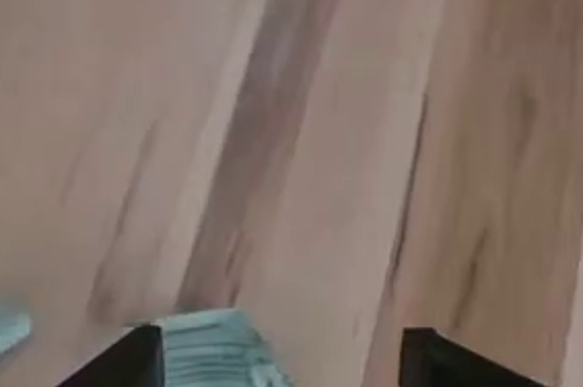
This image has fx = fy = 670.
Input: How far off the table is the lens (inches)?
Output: 5.9 in
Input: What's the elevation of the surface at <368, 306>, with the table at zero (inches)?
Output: 0.0 in
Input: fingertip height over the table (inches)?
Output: 1.6 in
